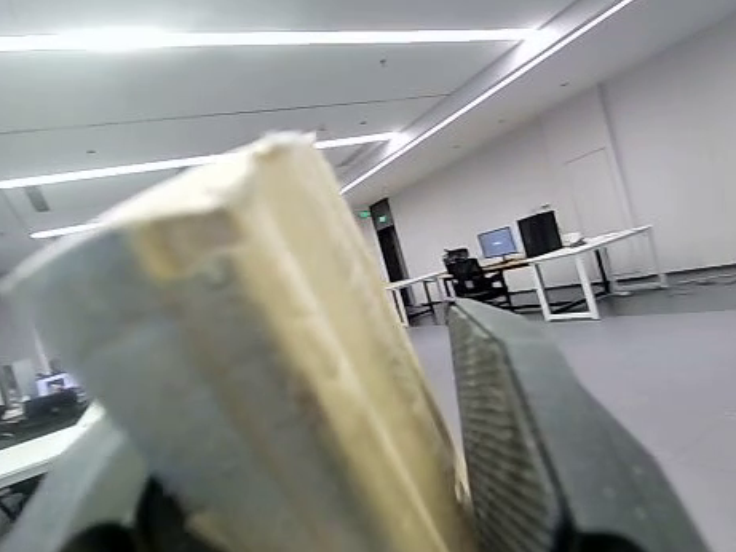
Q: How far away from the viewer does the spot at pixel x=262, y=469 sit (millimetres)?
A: 60 mm
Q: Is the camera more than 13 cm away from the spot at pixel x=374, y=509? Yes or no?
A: no
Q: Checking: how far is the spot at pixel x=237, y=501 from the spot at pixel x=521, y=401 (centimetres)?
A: 3.9 cm
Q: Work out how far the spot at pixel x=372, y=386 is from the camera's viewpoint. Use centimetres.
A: 7.2 cm
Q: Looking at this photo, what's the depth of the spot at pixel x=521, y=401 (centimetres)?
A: 6.4 cm
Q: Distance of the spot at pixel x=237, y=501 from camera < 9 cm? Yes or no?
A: yes
